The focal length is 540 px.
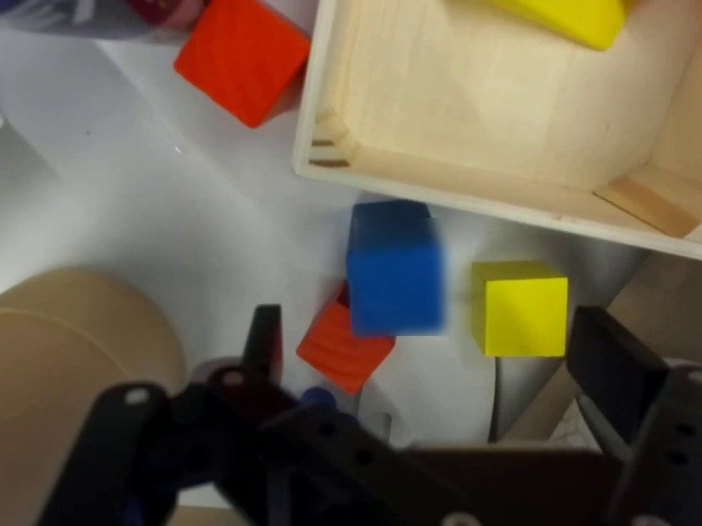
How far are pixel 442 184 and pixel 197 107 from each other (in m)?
0.101

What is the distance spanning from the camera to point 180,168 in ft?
0.690

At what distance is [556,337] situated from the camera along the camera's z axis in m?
0.199

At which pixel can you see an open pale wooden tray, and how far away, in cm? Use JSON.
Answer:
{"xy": [510, 124], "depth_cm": 20.2}

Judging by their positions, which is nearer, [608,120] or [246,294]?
[608,120]

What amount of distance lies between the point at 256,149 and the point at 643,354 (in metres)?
0.146

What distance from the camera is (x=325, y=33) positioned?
134mm

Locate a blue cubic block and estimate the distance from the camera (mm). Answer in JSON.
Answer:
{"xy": [395, 285], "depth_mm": 158}

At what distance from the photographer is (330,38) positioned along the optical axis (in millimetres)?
136

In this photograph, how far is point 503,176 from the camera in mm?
203

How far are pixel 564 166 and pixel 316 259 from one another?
10.3 cm

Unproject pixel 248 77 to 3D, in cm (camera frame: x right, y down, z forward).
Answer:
(-2.8, -5.0, 14.4)

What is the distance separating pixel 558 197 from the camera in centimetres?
18.4

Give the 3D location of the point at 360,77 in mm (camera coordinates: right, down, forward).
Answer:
(3, -68, 196)

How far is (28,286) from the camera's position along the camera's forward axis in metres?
0.210

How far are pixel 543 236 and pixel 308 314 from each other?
0.102m

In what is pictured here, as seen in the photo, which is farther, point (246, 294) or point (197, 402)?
point (246, 294)

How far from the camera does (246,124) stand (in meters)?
0.149
